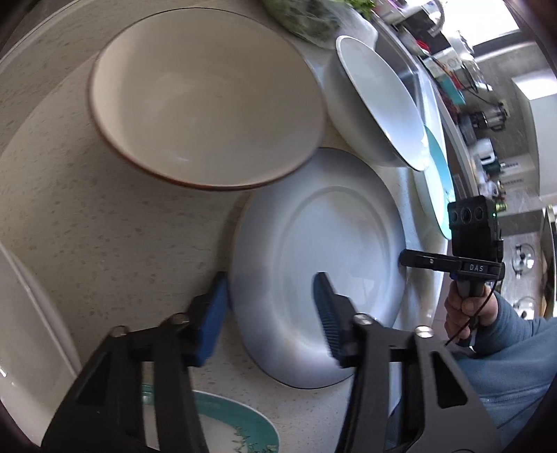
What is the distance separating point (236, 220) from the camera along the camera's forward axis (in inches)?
5.68

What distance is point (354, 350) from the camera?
66 millimetres

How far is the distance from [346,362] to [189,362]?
0.06 meters

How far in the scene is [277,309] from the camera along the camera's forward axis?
0.470 ft

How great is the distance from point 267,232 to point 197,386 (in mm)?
123

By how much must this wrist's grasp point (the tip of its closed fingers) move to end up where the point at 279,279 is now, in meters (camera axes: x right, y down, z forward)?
(0.004, 0.001, 0.016)

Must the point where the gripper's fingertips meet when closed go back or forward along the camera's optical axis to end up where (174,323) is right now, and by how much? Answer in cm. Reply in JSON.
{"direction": "back", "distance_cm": 5.8}

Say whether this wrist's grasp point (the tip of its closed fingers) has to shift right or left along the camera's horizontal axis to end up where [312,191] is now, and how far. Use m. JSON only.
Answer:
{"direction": "right", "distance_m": 0.030}

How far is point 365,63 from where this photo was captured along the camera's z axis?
0.508 ft

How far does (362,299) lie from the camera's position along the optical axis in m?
0.19

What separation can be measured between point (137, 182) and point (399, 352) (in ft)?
0.53

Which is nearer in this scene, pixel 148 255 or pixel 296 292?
pixel 148 255

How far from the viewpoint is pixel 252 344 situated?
13.2 centimetres

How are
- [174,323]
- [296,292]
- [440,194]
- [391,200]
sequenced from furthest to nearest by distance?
[440,194], [391,200], [296,292], [174,323]

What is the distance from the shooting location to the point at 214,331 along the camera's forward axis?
0.09 m

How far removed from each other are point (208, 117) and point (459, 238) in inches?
14.18

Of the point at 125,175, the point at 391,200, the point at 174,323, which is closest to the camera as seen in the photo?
the point at 174,323

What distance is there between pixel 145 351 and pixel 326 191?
0.17m

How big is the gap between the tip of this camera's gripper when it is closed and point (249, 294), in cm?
1.8

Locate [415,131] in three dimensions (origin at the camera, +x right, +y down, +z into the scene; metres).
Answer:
(0.161, -0.110, 0.190)

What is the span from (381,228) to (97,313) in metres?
0.26

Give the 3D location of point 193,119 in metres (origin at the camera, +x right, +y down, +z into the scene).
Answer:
(-0.052, -0.070, 0.121)

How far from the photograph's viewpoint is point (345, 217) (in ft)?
0.61

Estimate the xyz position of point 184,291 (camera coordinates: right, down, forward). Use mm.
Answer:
(-56, 39, 122)

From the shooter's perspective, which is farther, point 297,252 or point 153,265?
point 297,252

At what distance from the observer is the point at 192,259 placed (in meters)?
0.13

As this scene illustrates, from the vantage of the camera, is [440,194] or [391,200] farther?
[440,194]
